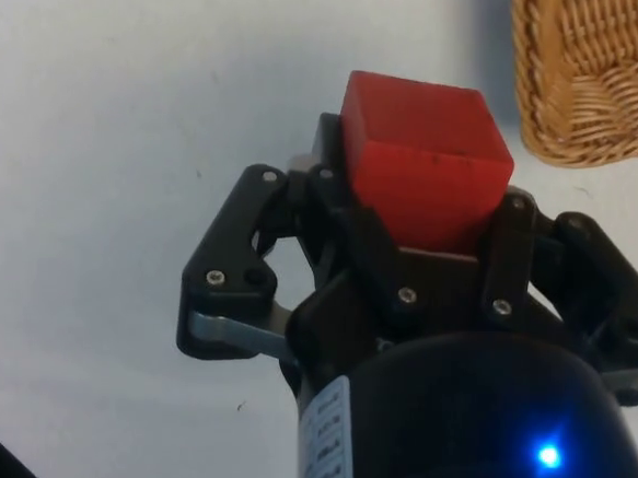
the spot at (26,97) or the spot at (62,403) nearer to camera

the spot at (26,97)

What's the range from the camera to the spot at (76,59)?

0.388 m

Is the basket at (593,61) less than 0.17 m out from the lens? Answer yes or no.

no

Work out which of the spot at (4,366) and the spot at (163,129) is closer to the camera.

the spot at (163,129)

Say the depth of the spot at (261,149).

0.428 m

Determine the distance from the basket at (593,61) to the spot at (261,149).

0.203 m

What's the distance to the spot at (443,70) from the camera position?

0.396 m

